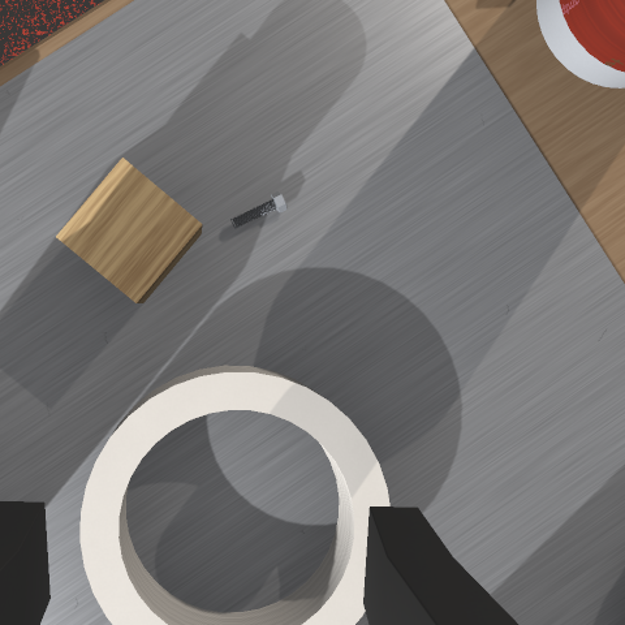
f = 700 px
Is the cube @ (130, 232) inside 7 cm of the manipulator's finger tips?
Nope.
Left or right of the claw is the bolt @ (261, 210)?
Right.
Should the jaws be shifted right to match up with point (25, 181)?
Nope.
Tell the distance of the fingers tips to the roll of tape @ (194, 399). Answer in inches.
Approx. 3.4 in.
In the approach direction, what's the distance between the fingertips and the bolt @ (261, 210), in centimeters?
Approx. 12.0 cm.
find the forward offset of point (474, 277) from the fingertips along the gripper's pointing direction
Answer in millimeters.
Approx. 124 mm.
